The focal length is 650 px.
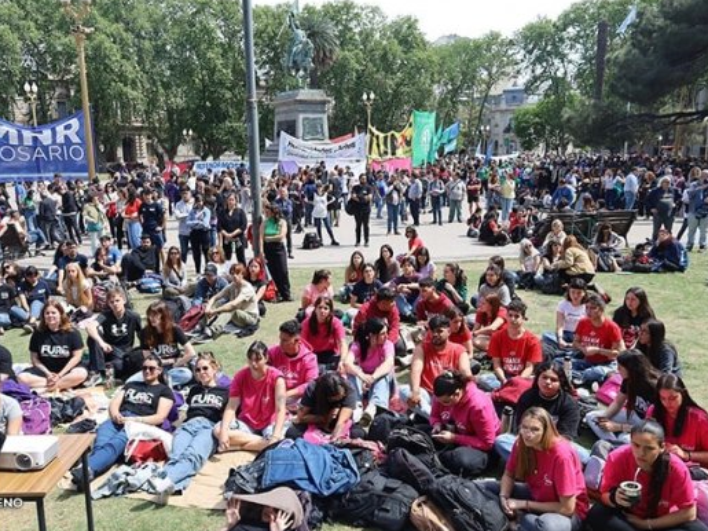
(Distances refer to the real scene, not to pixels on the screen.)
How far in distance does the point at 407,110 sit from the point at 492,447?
5667 cm

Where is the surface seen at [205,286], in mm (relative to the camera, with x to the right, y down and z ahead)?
(-2381, 341, 10408)

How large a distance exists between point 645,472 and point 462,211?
19.9 meters

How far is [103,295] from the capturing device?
386 inches

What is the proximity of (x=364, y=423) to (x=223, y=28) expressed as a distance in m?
54.1

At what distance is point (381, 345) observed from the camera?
6.86 metres

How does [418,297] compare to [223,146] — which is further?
[223,146]

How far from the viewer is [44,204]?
50.9ft

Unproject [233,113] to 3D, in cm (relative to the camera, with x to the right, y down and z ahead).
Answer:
(-1001, -1256, 5378)

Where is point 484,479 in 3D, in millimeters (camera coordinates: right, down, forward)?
(1013, 1661, 5108)

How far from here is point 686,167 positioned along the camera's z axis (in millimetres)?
31445

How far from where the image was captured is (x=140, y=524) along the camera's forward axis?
4701 mm

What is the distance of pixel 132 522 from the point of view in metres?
4.73

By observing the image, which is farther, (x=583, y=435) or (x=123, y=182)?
(x=123, y=182)

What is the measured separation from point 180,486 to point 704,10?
29.1 metres

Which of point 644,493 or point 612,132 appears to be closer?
point 644,493

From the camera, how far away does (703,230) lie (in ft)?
49.3

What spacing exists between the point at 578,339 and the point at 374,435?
9.31ft

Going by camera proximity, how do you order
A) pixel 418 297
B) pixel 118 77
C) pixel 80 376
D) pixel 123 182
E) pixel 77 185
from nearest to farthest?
pixel 80 376 < pixel 418 297 < pixel 77 185 < pixel 123 182 < pixel 118 77

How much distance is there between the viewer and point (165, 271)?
447 inches

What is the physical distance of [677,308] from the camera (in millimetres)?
10385

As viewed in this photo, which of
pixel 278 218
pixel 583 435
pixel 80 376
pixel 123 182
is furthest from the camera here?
pixel 123 182

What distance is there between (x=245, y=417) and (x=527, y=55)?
71602 mm
